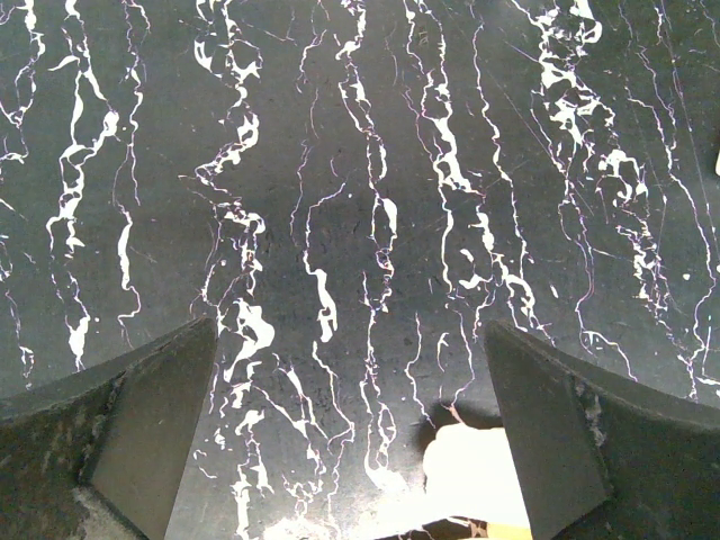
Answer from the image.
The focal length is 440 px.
camera to the point at (509, 187) distance pls
Give it in millimeters.

335 mm

Guess how far the point at (244, 192) is from the lens. Give it in millimeters.

331 mm

Figure out the depth difference between the point at (672, 83) and the closer point at (181, 434)
Give it in millimeters.

229 mm

Depth to the point at (687, 34), please. Give it in millimeters.

357 mm

I'm trying to figure out if the point at (118, 74) or the point at (99, 522) is closer to the camera. Which?

the point at (99, 522)

